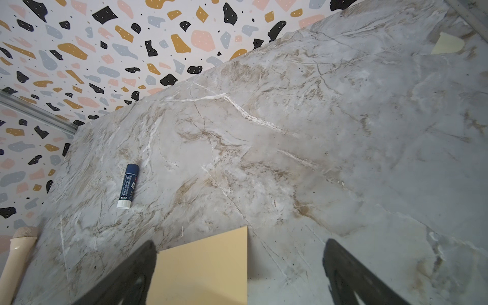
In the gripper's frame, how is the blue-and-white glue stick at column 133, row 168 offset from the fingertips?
Left by 257 millimetres, down by 138 millimetres and forward by 296 millimetres
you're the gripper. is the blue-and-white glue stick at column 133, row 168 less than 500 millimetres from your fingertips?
Yes
